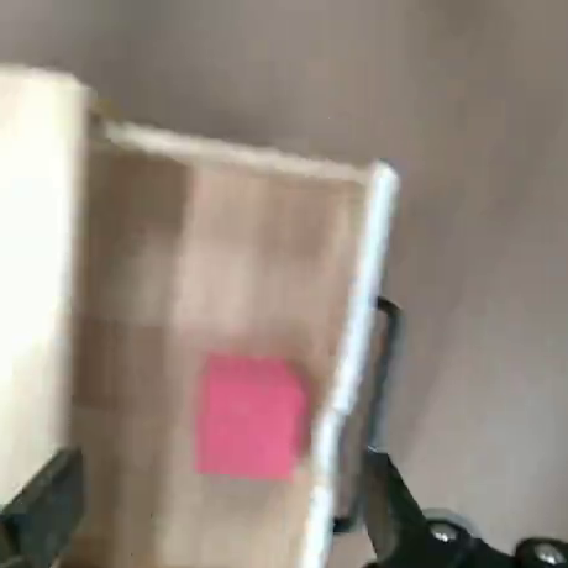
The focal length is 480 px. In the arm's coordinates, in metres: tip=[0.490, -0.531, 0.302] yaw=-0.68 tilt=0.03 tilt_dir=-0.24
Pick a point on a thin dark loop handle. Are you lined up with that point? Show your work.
Thin dark loop handle: at (374, 420)
Spot straight below the gripper: (236, 345)
Gap right in the image: about 0.127 m
Gap up in the image: about -0.092 m
Image right, in the arm's axes = (cos(yaw), sin(yaw)) = (cos(-0.68), sin(-0.68)) = (0.778, -0.629)
Image up, in the arm's axes = (-sin(yaw), cos(yaw)) = (0.629, 0.778)
Move = gap right * image right + gap up * image up = 0.127 * (0.778, -0.629) + (-0.092) * (0.629, 0.778) = (0.041, -0.151) m
Target = tip + move = (0.490, -0.531) + (0.041, -0.151) = (0.531, -0.682) m
Length of the move = sqrt(0.041^2 + (-0.151)^2) = 0.156 m
Lined up (within 0.02 m)? 0.156 >= 0.02, so no
